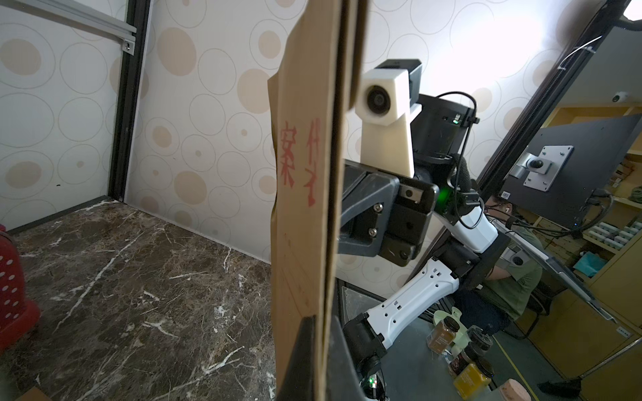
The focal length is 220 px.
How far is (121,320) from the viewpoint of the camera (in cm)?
41.5

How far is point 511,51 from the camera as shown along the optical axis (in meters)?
0.560

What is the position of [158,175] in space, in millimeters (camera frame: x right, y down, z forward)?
(-508, -74, 714)

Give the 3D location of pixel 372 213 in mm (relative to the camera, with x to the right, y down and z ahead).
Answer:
(43, 10, 180)

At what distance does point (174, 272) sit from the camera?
1.785ft

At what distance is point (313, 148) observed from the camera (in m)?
0.074

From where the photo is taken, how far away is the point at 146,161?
0.701 meters

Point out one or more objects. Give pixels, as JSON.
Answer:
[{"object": "bag", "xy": [305, 209]}]

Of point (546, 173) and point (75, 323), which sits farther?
point (546, 173)

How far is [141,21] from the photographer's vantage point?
56.7cm

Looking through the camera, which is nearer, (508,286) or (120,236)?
(120,236)

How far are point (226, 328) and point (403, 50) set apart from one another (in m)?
0.748

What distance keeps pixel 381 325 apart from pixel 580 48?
0.749 m

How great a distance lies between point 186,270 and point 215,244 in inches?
5.05

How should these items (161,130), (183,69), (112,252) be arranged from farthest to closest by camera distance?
(161,130)
(183,69)
(112,252)

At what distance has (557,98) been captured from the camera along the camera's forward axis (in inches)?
21.97

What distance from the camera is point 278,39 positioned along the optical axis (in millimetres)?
579

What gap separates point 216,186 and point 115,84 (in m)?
0.350
